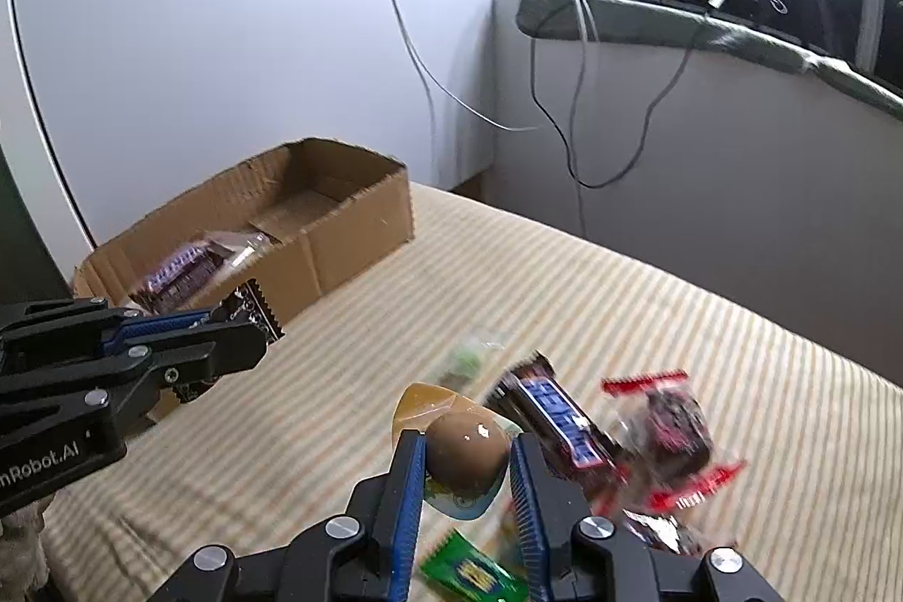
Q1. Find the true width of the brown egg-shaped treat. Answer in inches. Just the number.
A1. 1.0

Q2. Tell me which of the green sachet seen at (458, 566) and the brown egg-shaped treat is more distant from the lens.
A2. green sachet

